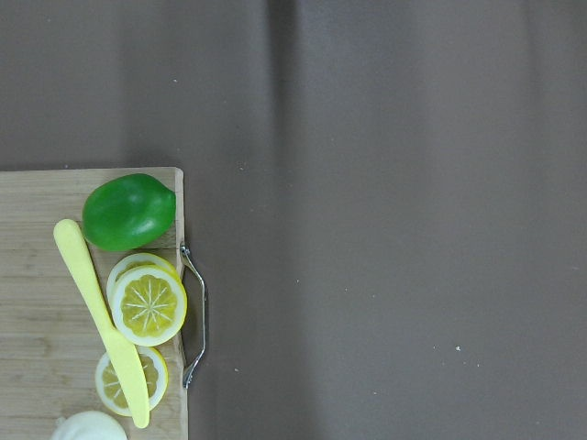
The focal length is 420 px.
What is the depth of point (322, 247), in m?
0.339
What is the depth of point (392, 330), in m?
0.334
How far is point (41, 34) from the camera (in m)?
0.359
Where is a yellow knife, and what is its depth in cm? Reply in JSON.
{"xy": [121, 350], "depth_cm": 32.5}
